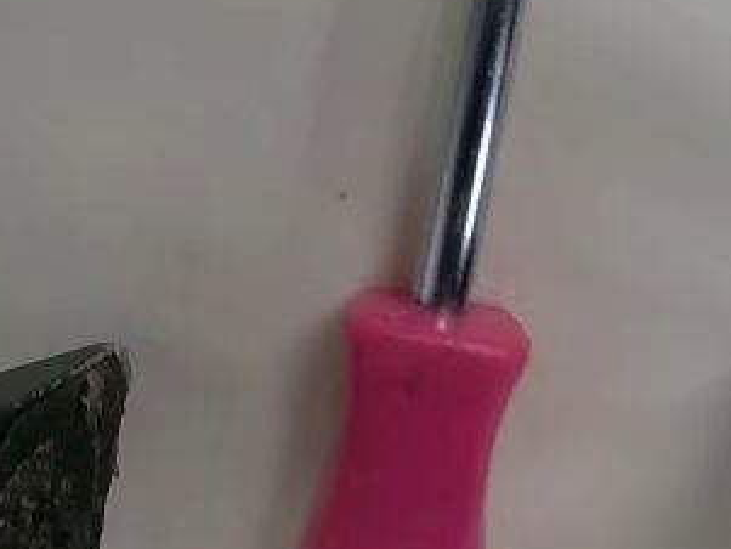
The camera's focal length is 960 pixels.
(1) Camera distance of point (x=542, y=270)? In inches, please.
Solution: 3.9
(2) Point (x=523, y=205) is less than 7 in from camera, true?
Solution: Yes.
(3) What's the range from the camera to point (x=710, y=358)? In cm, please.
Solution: 10.1
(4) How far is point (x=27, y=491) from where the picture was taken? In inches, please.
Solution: 2.9
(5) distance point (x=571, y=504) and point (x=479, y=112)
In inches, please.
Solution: 1.7
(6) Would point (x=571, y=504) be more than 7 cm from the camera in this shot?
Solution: Yes.
